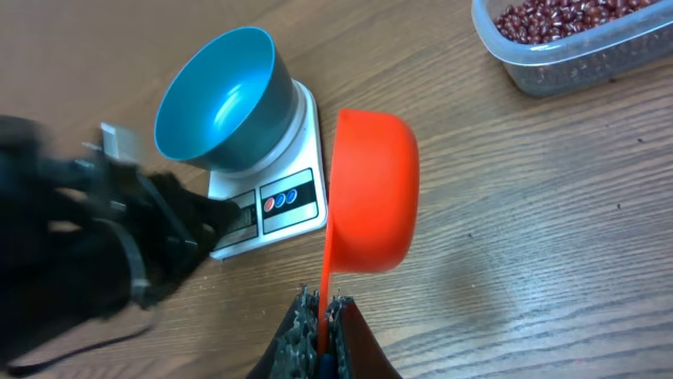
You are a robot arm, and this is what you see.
Would you say the spot at pixel <473, 33> sits under 240 mm away from the camera?
No
Would you say the spot at pixel <36, 279> sits under 120 mm away from the camera?
No
Would you say the spot at pixel <164, 28> sits under 400 mm away from the camera?
No
Would you say the spot at pixel <267, 293> sits under 790 mm away from the camera?
Yes
Would you say the spot at pixel <474, 361> sits under 180 mm away from the camera?
No
Would you say the spot at pixel <159, 360> sits under 500 mm away from the camera?
Yes
What's the depth to the spot at pixel <143, 119>? No need to be exact.
Approx. 642 mm
dist the spot at pixel <159, 360> to the spot at pixel <164, 28>? No need to be exact.
Approx. 548 mm
